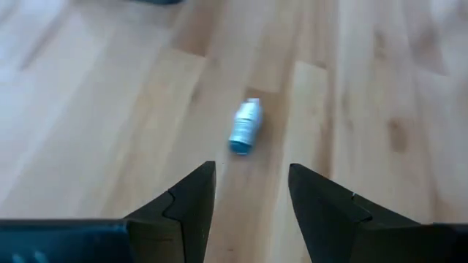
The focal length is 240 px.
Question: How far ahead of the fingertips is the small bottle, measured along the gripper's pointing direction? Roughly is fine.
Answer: About 9 centimeters

